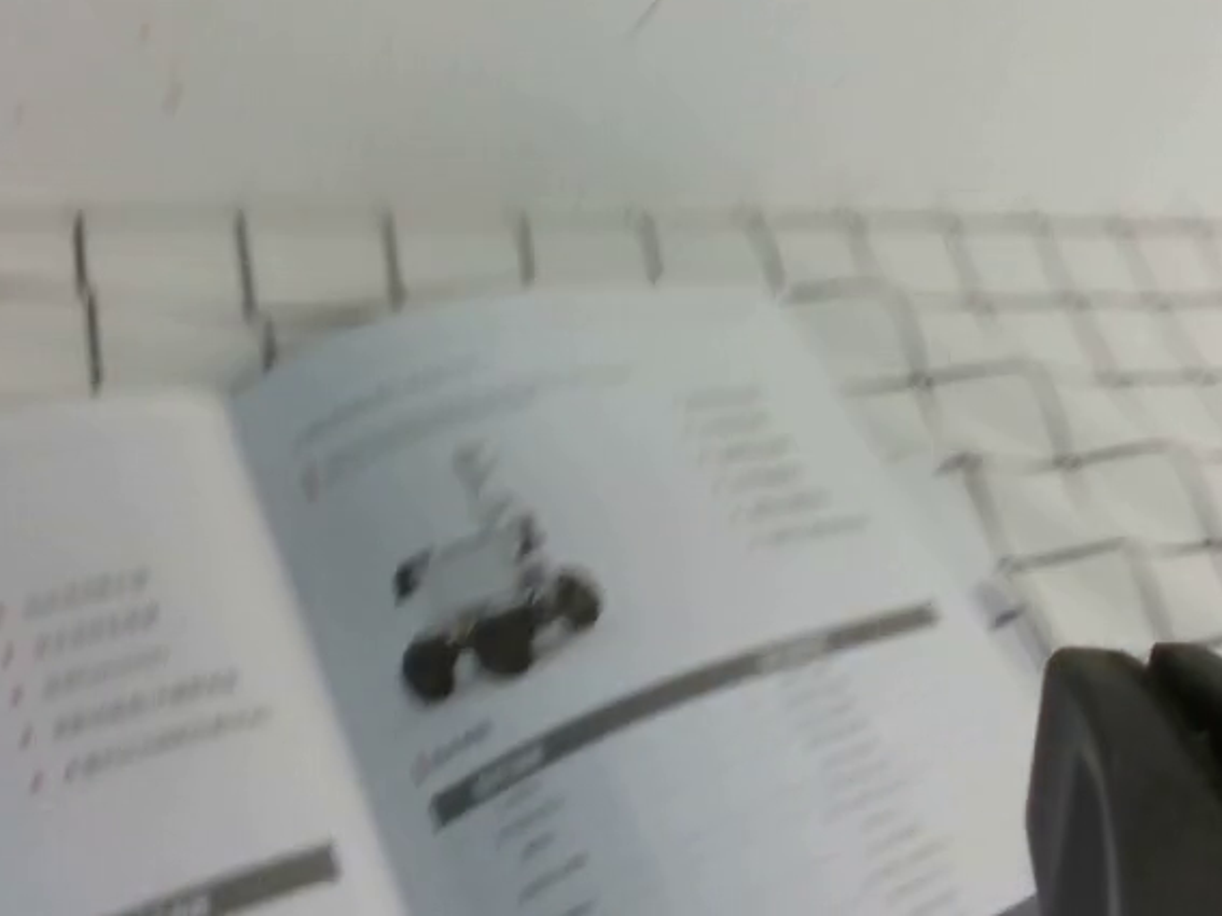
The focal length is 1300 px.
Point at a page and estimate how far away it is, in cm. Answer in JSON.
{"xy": [649, 662], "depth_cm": 38.2}
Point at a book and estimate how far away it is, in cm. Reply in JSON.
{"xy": [524, 604], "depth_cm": 38.2}
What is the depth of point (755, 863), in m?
0.351
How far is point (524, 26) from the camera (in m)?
0.429
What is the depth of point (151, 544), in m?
0.361
